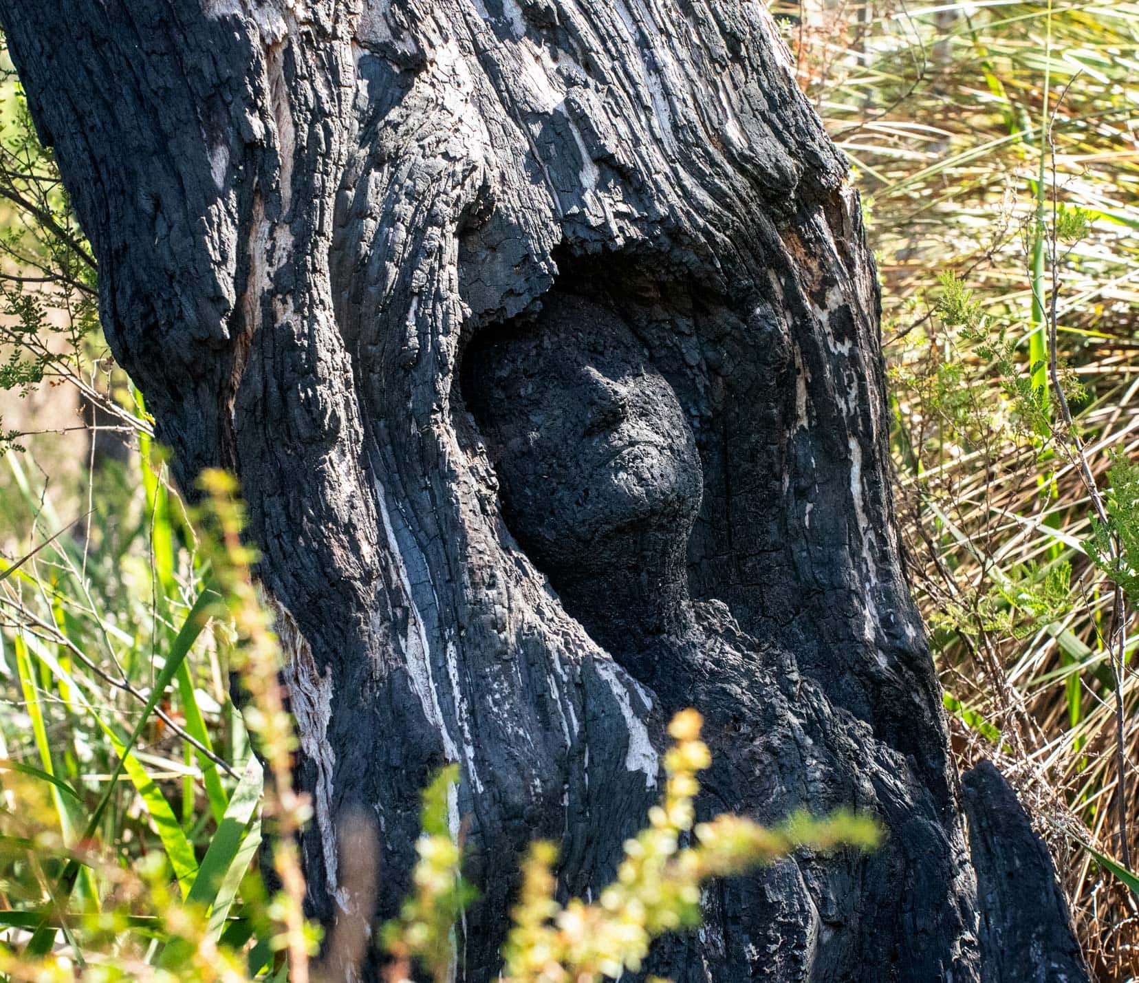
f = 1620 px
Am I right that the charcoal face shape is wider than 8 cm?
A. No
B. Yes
B
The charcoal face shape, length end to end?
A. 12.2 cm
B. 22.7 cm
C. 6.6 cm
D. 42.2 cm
B
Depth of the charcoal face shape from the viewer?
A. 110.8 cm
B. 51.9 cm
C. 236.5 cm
A
